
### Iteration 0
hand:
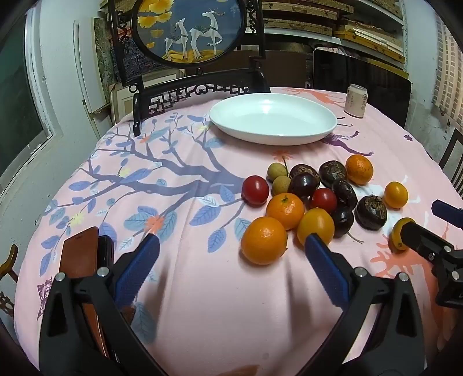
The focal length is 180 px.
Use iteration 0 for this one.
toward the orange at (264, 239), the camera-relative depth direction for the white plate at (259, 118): closer

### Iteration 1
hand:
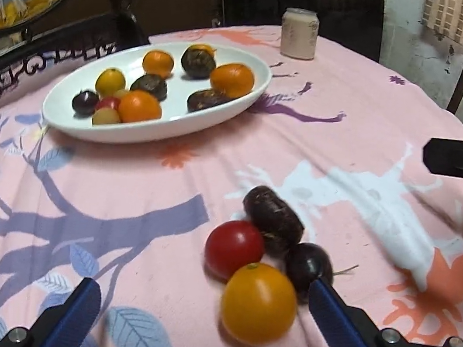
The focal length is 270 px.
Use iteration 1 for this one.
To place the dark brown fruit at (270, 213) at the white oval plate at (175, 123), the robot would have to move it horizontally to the left in the image.
